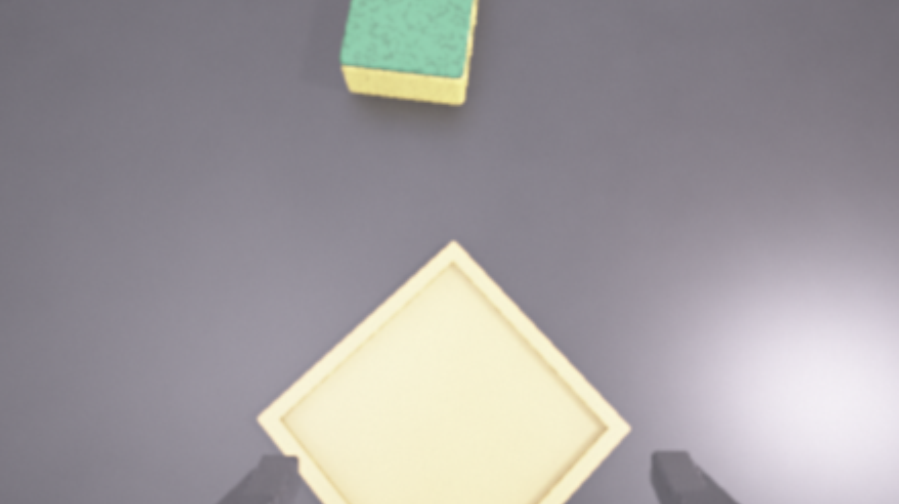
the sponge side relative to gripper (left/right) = left
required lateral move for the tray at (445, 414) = left
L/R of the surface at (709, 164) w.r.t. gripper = right
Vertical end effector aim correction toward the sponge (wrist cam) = up
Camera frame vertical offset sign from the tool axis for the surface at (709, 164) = up
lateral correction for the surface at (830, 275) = right: 8.4 inches
